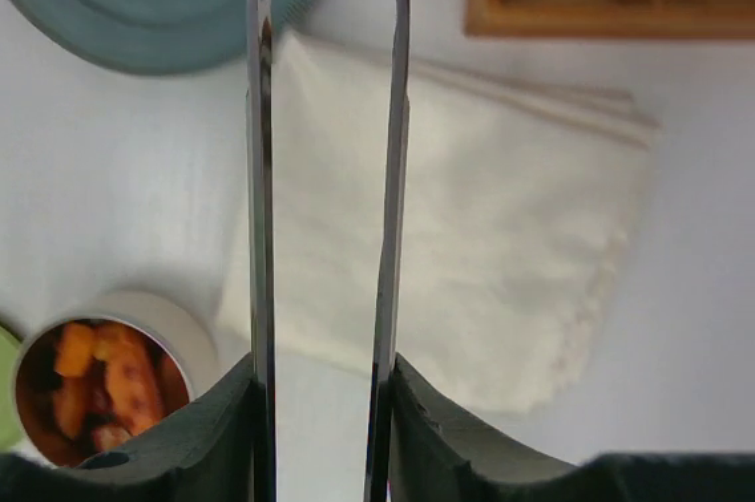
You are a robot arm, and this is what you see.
Hey, in this wrist-cam shot, is the cream cloth near x=525, y=177 down or up from the small bowl near x=174, y=337? -> up
Which side of the grey-blue plate near x=136, y=25 are the jaws on in the picture, left or right? -> right
Across the image, toward the cream cloth near x=525, y=177, which way does the small bowl near x=174, y=337 need to go? Left or right? -> right
moving the gripper 50 cm forward: do the fingertips end up past the grey-blue plate near x=136, y=25? -> yep
Image-space vertical direction needed to move the small bowl near x=174, y=337 onto the grey-blue plate near x=136, y=25: up or down? -> up
